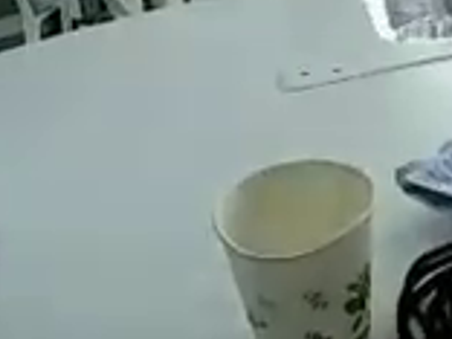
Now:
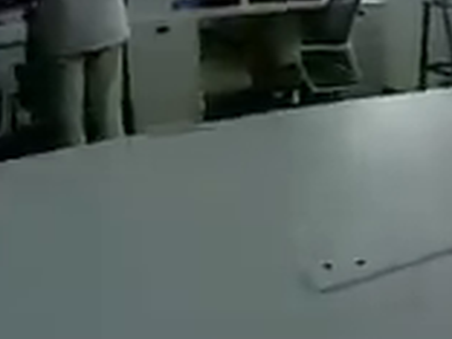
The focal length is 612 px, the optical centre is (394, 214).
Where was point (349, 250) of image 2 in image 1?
[326, 61]
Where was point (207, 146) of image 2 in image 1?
[228, 8]
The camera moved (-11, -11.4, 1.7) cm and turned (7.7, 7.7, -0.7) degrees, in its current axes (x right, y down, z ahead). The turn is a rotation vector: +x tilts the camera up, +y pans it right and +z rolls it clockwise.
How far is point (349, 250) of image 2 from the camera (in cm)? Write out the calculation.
In image 1: (326, 61)
Lens distortion: small
Corrected for the turn = (326, 61) rotated by (-7.7, -7.7, 0.7) degrees = (245, 142)
Shift in y = 142 - 250 = -108 px
Pixels from centre = 142 - 214 = -72 px
Depth = (focal length · move down - pixels from centre · move ahead) / shift = (612 · (-11.4) - (-72) · 1.7) / (-108) = (-6976.8 - (-122.4)) / (-108) = -6854.4 / (-108) = 63.5 cm
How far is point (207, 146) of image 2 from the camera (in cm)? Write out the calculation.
In image 1: (228, 8)
Lens distortion: too large to triangulate
Estimated depth ≈ 95.7 cm
